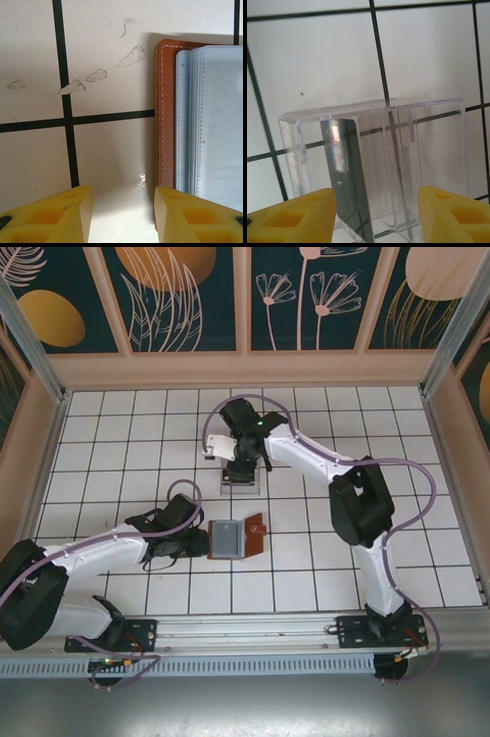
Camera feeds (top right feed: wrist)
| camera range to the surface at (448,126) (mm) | 194 |
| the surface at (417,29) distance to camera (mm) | 176 |
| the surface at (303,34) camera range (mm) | 154 |
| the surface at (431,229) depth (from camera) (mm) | 73 |
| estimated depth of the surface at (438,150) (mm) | 194 |
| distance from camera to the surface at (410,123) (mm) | 183 |
